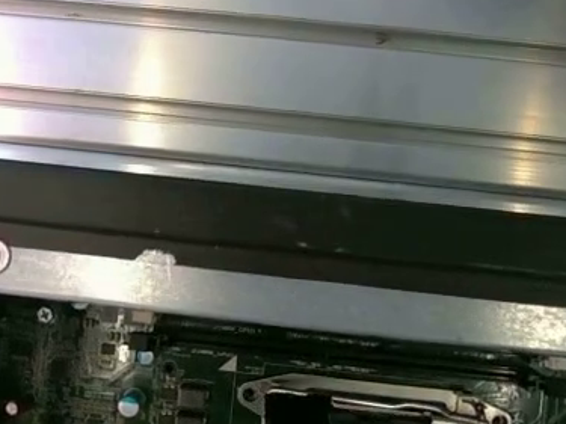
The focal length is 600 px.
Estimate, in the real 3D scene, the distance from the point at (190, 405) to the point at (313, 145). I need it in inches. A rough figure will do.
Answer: roughly 4 inches
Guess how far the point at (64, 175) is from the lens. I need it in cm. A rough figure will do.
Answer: roughly 8 centimetres
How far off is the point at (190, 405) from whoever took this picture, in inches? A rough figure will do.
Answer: roughly 9 inches
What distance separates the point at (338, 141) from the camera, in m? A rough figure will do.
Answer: roughly 0.25 metres
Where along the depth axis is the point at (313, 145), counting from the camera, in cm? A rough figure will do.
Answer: roughly 25 centimetres
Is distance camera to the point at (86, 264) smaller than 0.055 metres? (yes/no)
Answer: no
